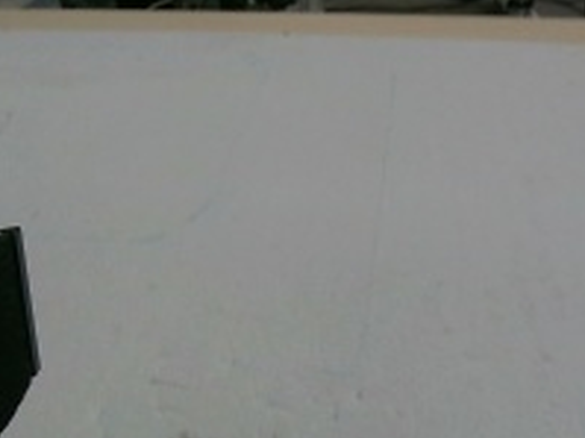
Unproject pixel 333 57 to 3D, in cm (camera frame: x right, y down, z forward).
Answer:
(2.4, -9.5, 38.0)

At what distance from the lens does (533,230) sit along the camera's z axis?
0.26m

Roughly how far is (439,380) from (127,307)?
0.370ft

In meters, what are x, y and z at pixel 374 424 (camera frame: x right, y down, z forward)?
(0.024, 0.062, 0.192)

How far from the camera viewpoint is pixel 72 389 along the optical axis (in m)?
0.21

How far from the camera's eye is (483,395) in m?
0.20

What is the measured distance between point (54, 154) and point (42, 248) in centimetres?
7.1

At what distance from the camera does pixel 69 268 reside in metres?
0.25

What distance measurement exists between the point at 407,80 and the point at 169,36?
0.531 ft

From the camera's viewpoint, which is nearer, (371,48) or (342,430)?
(342,430)

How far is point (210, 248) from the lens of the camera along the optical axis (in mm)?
256

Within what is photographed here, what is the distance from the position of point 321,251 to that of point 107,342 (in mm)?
88

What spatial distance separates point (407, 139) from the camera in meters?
0.31

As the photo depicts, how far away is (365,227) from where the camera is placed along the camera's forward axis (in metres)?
0.26

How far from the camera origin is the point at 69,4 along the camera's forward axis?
1.60 m

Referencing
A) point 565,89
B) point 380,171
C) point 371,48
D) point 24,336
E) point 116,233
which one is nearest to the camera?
point 24,336

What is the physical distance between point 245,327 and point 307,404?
3.8cm

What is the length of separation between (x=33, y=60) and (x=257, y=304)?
0.862ft

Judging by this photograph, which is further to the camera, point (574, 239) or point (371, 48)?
point (371, 48)

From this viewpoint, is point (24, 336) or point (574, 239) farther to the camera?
point (574, 239)

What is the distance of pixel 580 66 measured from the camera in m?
0.35

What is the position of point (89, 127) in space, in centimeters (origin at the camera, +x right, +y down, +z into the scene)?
(-10.7, -4.8, 33.2)

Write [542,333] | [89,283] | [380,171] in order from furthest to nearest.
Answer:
[380,171] > [89,283] > [542,333]
